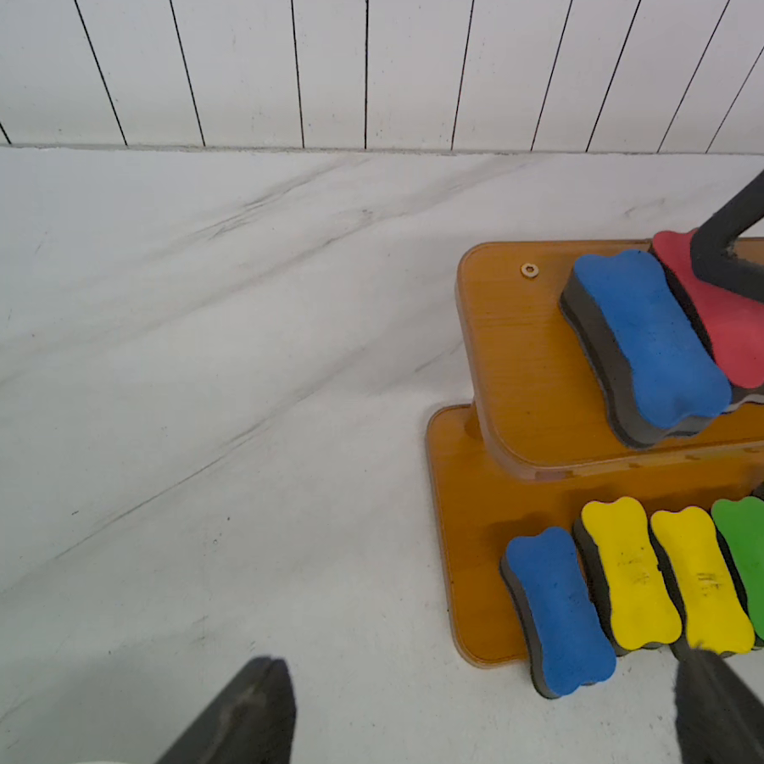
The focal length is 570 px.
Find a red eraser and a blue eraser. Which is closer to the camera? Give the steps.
Red eraser: pixel (753, 347), depth ≈ 20.6 cm
Blue eraser: pixel (571, 655), depth ≈ 26.5 cm
Compare the depths: 20.6 < 26.5
Closer: red eraser
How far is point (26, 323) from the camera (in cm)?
33.6
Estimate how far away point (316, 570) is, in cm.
29.4
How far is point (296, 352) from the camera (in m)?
0.359
